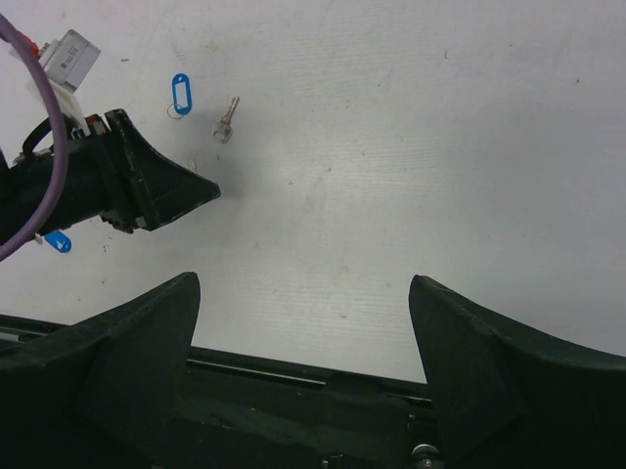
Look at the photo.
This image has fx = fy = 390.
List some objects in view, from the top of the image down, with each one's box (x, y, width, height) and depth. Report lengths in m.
1. blue key tag: [172, 73, 21, 42], 0.447 m
2. metal key: [212, 97, 28, 47], 0.432 m

